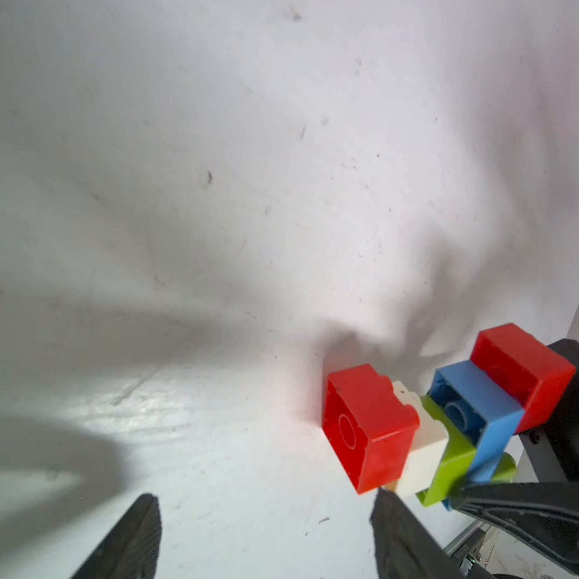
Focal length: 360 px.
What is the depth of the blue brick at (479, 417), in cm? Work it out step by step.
Actual size ≈ 2.7 cm
Edge pixels: (458, 427), (516, 401)
Size in pixels = √((516 − 458)² + (427 − 401)²) = 64 px
Depth = focal length × actual size ÷ size in pixels = 360 × 2.7 ÷ 64 = 15.2 cm
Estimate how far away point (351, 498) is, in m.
0.20
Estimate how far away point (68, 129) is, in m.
0.07
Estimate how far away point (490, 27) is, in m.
0.16
